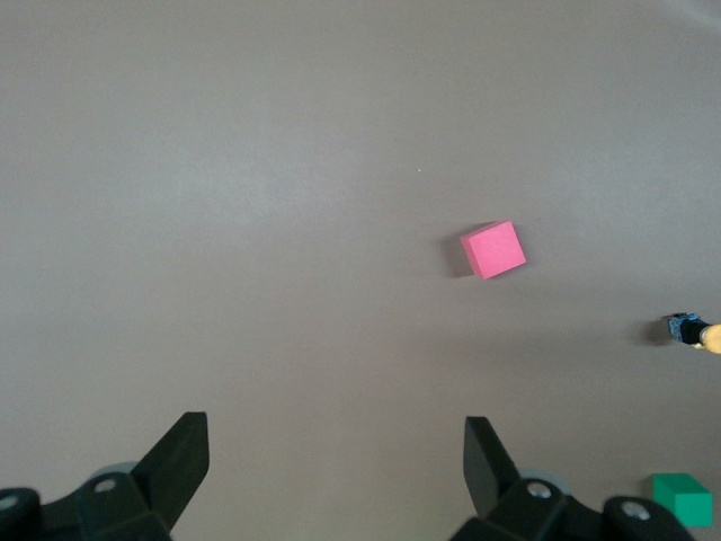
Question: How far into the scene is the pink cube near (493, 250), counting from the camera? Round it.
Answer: 57 centimeters

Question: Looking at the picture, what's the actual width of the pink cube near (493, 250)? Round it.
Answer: 7 centimeters

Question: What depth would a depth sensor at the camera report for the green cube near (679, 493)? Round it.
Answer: 61 centimeters

